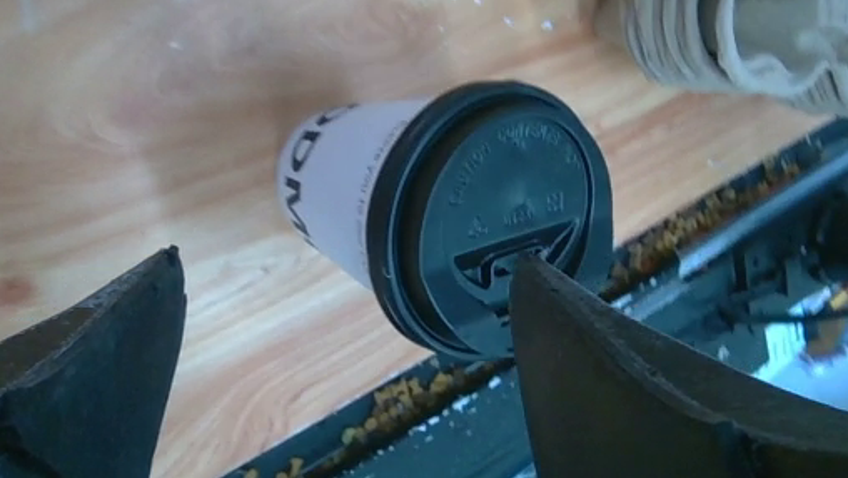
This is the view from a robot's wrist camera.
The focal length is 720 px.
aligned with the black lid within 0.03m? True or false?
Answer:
False.
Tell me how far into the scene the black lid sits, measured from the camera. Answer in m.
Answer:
That's 0.214m.
